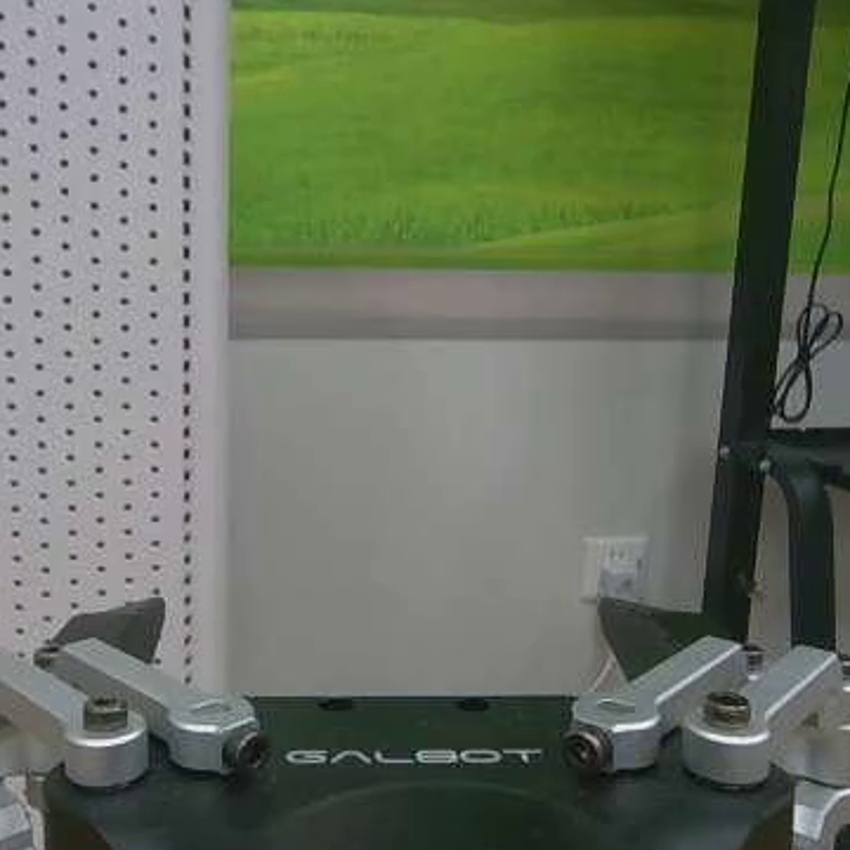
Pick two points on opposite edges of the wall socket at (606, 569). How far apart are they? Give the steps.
Real size ≈ 8.1 cm
Edges: (584, 569), (645, 569)
Apparent size = 645 − 584 = 61 px
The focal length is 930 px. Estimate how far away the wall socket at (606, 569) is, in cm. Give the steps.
Distance = focal length × real size / apparent size = 930 × 8.1 / 61 = 123.5 cm
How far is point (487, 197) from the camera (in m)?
1.115
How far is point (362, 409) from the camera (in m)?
1.142
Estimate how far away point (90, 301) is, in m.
0.560
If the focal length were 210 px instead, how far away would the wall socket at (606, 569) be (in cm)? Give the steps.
Distance = focal length × real size / apparent size = 210 × 8.1 / 61 = 27.9 cm
